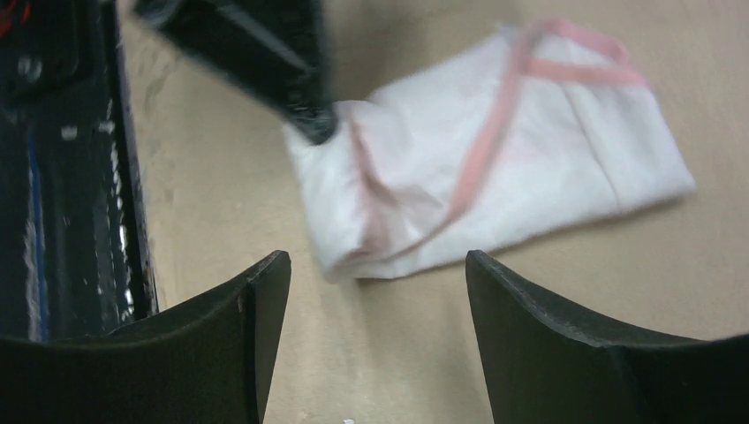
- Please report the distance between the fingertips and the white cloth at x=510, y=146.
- Estimated at 8.9 cm.
